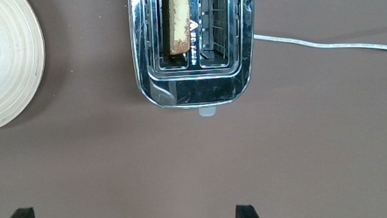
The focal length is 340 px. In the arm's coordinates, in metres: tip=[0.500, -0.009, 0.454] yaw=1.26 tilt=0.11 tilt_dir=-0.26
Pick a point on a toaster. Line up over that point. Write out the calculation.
Toaster: pixel (192, 3)
Going straight down, the gripper lands at: (147, 87)
Offset right in the image ≈ 0.057 m
Offset up in the image ≈ 0.103 m
Image right, in the arm's axes = (cos(yaw), sin(yaw)) = (cos(1.26), sin(1.26)) = (0.306, 0.952)
Image up, in the arm's axes = (-sin(yaw), cos(yaw)) = (-0.952, 0.306)
Move = offset right · image right + offset up · image up = 0.057 · (0.306, 0.952) + 0.103 · (-0.952, 0.306) = (-0.081, 0.086) m
Goal = tip + move = (0.500, -0.009) + (-0.081, 0.086) = (0.419, 0.077) m
Distance to move = √((-0.081)² + 0.086²) = 0.118 m
Lined up before moving (within 0.02 m)? 0.118 ≥ 0.02, so no
